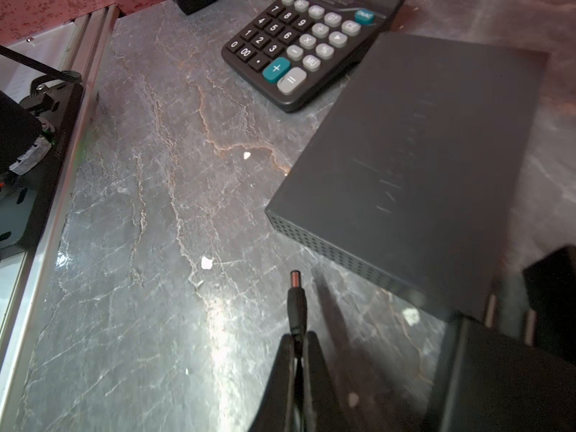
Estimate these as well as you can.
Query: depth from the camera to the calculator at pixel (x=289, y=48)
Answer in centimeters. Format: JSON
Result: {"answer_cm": 20.1}
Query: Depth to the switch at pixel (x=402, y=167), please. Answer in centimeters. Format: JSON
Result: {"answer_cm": 12.5}
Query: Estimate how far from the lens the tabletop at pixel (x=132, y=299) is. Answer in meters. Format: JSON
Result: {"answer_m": 0.153}
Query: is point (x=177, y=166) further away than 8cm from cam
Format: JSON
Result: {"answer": true}
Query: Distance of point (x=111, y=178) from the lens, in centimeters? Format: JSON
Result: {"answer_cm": 20.6}
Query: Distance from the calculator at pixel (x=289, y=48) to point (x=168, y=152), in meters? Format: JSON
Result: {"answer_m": 0.131}
